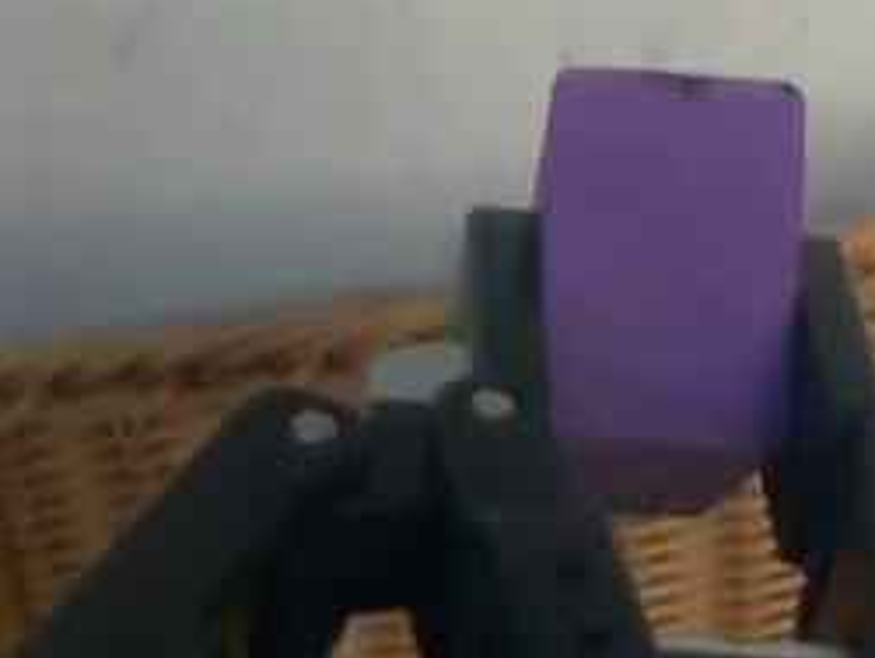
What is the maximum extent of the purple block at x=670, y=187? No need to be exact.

I'd guess 4 cm.

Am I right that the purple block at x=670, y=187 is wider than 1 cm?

Yes.

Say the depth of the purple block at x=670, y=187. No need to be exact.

Close to 21 cm.

